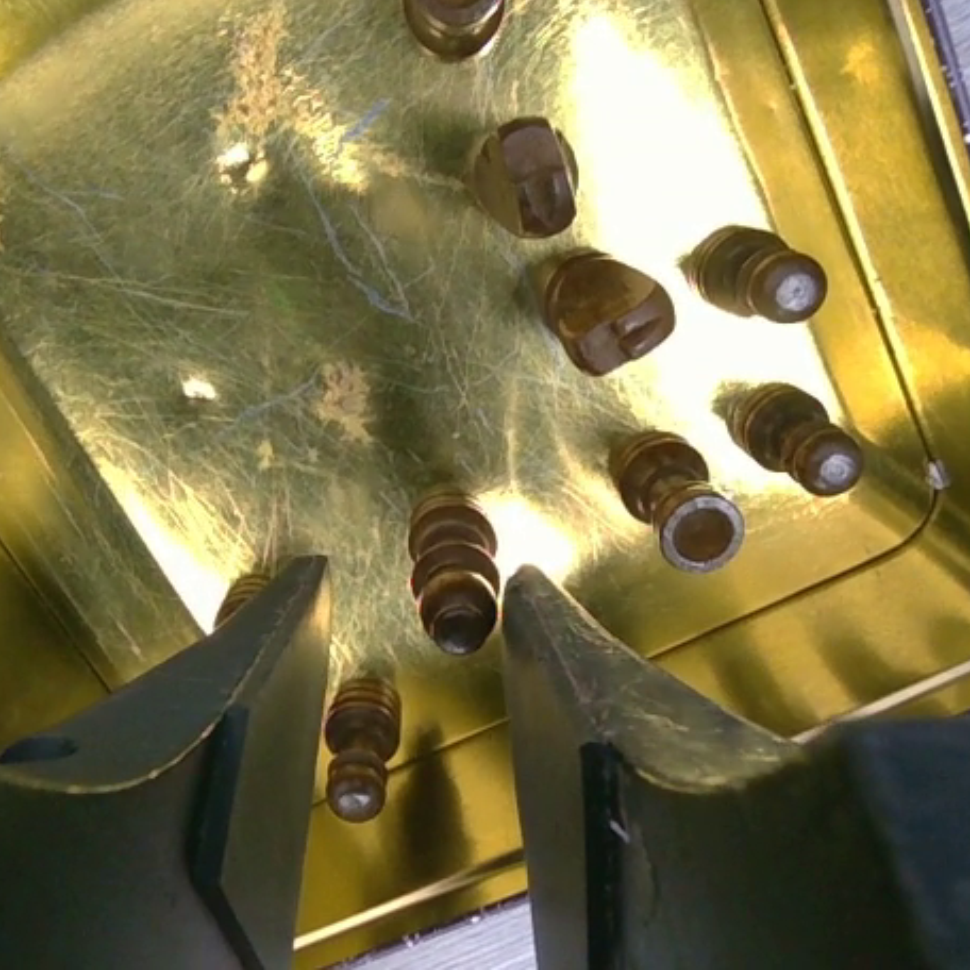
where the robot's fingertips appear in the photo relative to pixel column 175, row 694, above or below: above
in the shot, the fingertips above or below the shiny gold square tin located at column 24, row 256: below
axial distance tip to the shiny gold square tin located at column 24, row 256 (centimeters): 5
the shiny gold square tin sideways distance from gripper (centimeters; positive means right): -7
